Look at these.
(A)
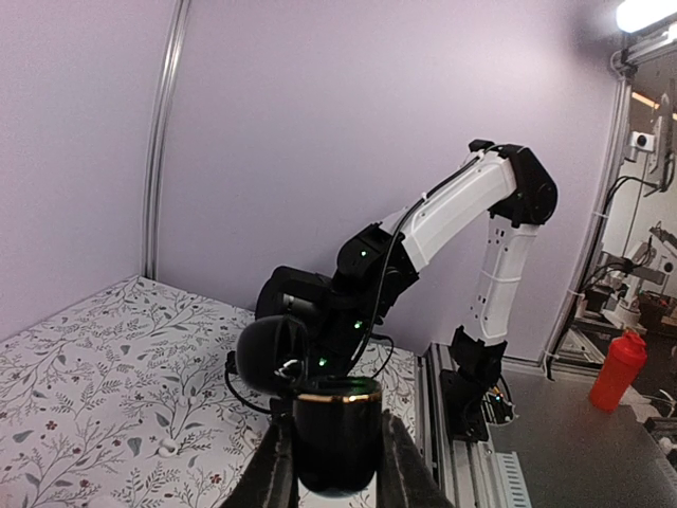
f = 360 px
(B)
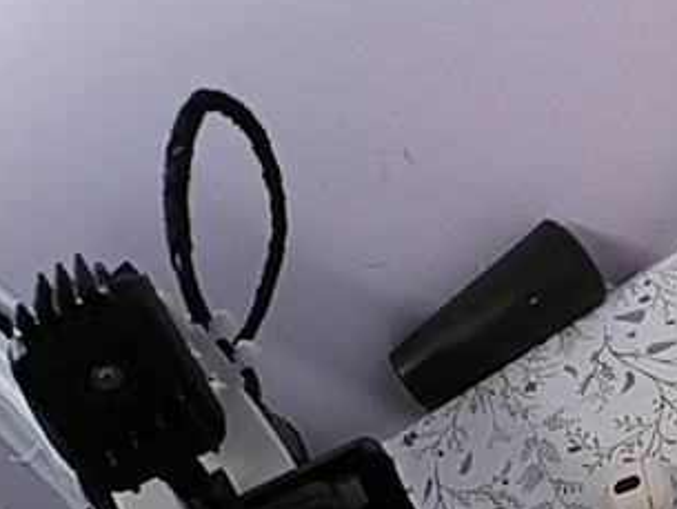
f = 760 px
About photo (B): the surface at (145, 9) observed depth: 24.9 inches.
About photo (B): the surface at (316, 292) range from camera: 29.0 inches.
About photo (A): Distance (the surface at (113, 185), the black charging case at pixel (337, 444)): 31.8 inches.
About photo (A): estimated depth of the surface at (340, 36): 26.3 inches.
